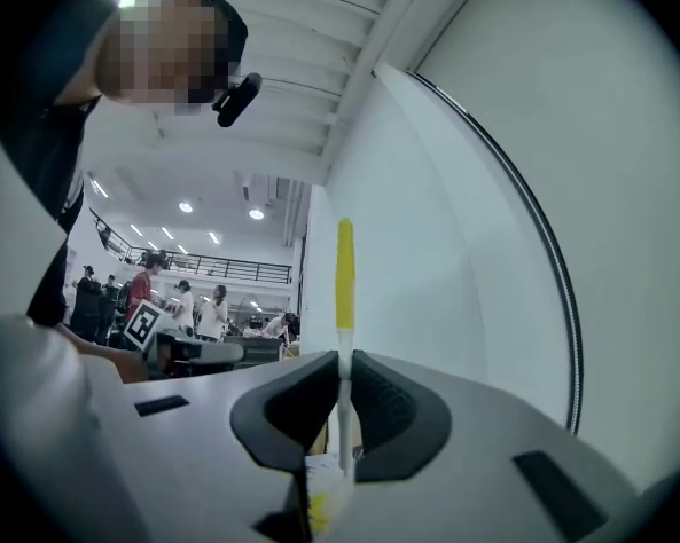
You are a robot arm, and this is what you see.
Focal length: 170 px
what depth is the surface at (361,183) at
Tell me briefly.
Answer:
0.833 m from the camera.
Which would the camera see as farther away: the surface at (419,180) or the surface at (252,293)? Tell me briefly.
Answer:
The surface at (252,293).
Looking at this photo, is the surface at (241,300) or the surface at (389,322) farther from where the picture was taken? Tell me briefly.
Answer:
It would be the surface at (241,300).
Please give distance of the surface at (419,180) from the surface at (389,322). Tell me briefly.
Answer:
It's about 0.431 m.
How far is the surface at (241,300) to the surface at (212,154)? Tell me briefly.
Answer:
Around 5.437 m.
